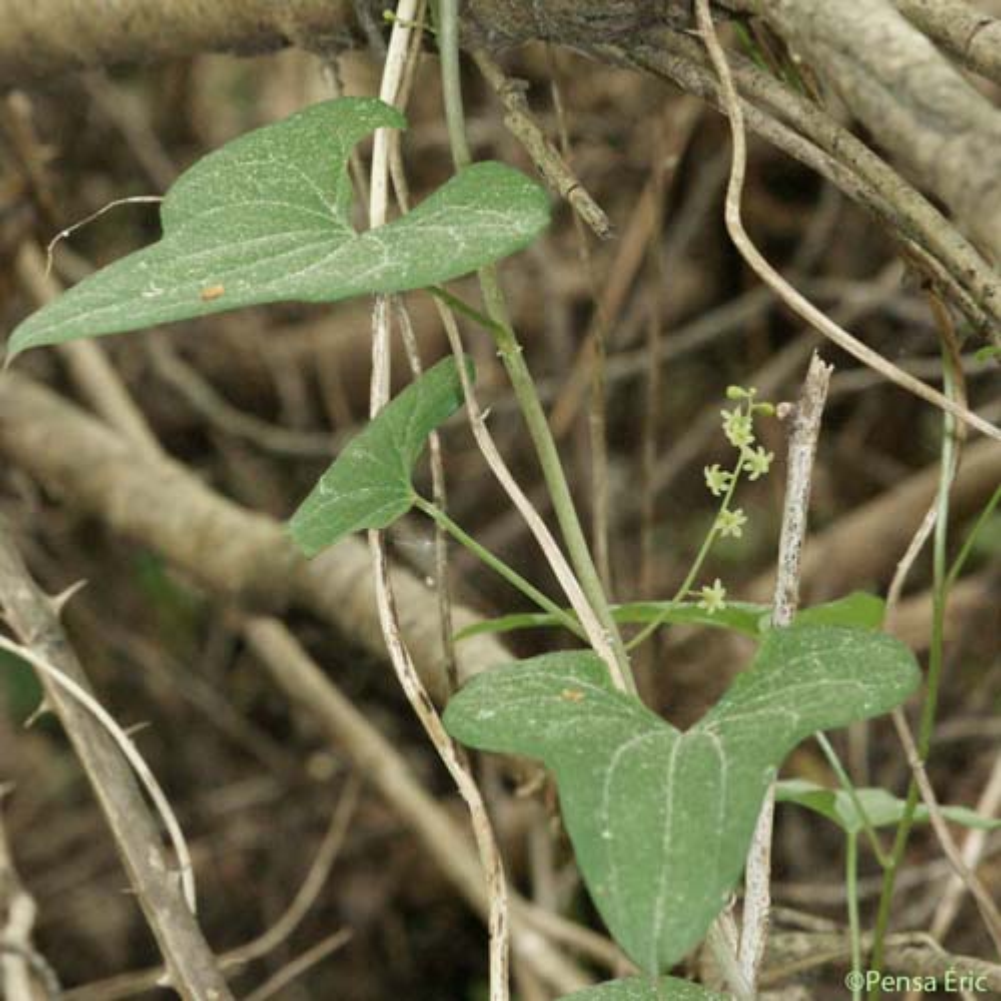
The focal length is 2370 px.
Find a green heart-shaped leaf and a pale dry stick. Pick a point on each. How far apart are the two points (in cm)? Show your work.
Green heart-shaped leaf: pixel (293, 231), depth: about 41.3 cm
Pale dry stick: pixel (783, 619), depth: about 44.8 cm
Gap in the image plane: about 11.3 cm
Depth gap = 44.8 - 41.3 = 3.5 cm
Straight-line distance = sqrt(gap in the image plane^2 + depth gap^2) = sqrt(11.3^2 + 3.5^2) = 11.8 cm
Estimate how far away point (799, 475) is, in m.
0.44
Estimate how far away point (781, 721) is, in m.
0.37
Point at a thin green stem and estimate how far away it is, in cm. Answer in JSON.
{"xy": [935, 669], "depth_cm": 45.6}
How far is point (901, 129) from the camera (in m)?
0.38
